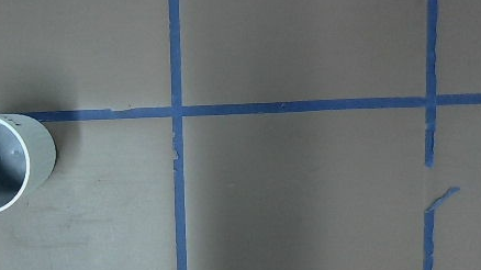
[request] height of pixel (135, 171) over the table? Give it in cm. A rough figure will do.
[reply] 0
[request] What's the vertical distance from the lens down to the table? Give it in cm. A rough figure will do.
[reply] 49
